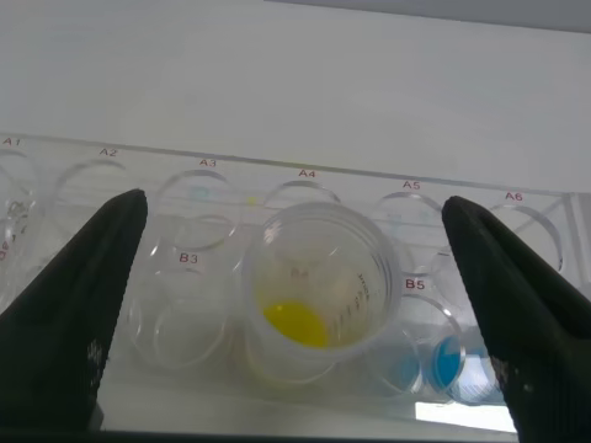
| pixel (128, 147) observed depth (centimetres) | 22.0 |
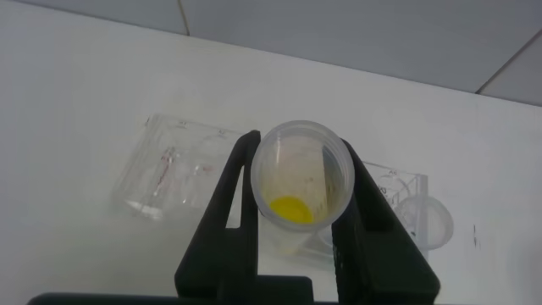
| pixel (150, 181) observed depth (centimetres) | 29.1 |
